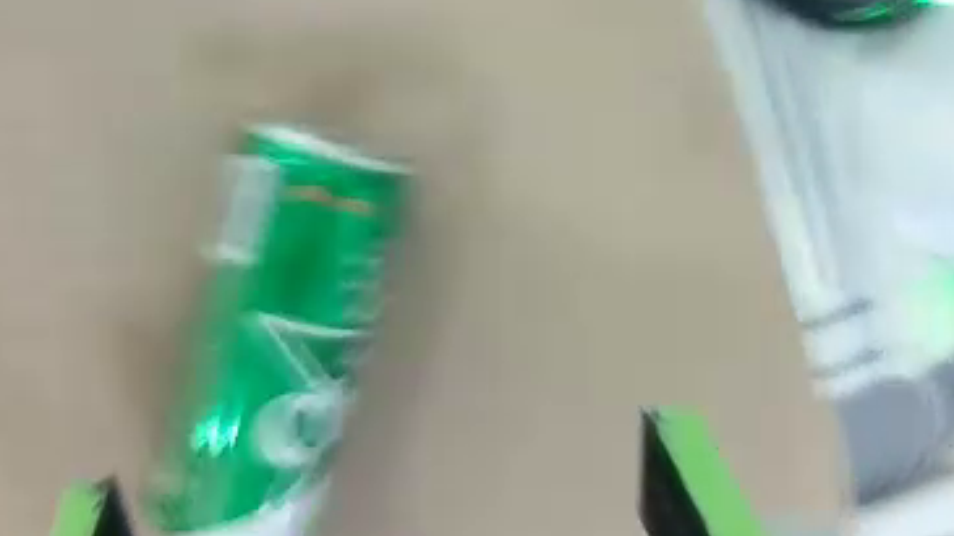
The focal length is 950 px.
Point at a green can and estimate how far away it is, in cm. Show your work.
Location: (317, 207)
Opposite edges: (196, 332), (356, 372)
Size in pixels = √((356 - 196)² + (372 - 332)²) = 165 px
Physical size ≈ 4.8 cm
Depth = focal length · physical size / size in pixels = 950 · 4.8 / 165 = 27.6 cm
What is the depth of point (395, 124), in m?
0.302
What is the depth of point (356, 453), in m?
0.316
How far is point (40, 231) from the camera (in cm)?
30.4
